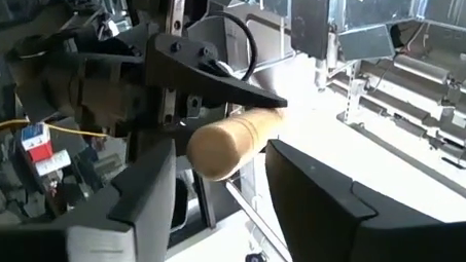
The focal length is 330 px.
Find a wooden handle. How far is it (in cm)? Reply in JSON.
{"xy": [230, 140], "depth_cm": 11.0}
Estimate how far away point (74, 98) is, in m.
0.247
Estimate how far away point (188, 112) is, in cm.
21.5
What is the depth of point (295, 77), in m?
3.172
